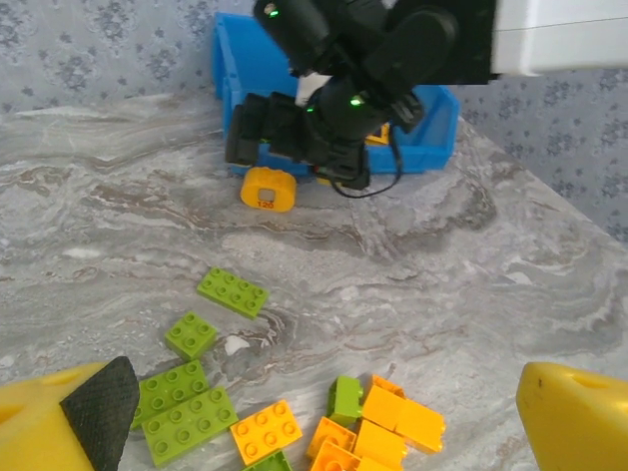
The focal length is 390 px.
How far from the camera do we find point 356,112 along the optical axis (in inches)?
11.49

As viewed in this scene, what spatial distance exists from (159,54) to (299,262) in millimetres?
380

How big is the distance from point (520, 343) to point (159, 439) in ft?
1.22

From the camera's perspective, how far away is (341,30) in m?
0.27

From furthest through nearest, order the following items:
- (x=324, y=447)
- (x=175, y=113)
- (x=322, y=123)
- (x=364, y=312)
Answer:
1. (x=175, y=113)
2. (x=364, y=312)
3. (x=322, y=123)
4. (x=324, y=447)

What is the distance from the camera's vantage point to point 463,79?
0.788 ft

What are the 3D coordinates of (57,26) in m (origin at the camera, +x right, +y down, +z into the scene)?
(-0.310, -0.253, 0.472)

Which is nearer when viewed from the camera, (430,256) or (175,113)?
(430,256)

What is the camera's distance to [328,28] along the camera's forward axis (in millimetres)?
272

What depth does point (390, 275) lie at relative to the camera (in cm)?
45.2

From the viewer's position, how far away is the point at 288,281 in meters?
0.42

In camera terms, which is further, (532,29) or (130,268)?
(130,268)

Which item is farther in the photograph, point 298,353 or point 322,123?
point 298,353

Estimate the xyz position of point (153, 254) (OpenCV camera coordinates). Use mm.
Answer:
(-165, 20, 403)

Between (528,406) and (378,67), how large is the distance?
0.728 feet

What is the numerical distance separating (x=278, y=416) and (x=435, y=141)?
45.1cm

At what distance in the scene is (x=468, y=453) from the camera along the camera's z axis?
340 millimetres

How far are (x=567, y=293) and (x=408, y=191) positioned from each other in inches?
9.62

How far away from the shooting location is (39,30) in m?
0.47

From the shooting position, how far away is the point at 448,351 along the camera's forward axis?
40.3 centimetres

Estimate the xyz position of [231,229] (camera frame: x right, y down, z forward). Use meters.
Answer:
(-0.094, -0.007, 0.447)

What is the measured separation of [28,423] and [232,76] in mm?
452

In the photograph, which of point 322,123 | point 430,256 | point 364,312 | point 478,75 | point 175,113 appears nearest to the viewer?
point 478,75
